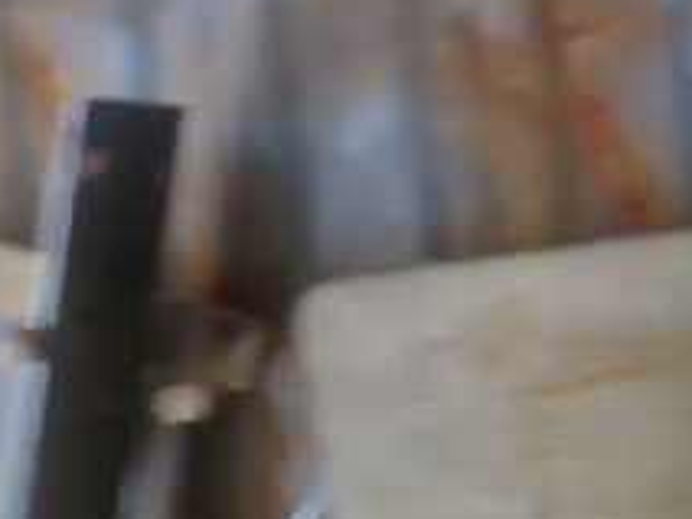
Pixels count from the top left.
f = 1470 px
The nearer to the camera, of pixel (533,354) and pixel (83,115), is pixel (83,115).
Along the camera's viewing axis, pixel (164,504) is four hundred forty-three millimetres out.
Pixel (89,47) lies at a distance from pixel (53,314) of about one hundred sixteen millimetres.
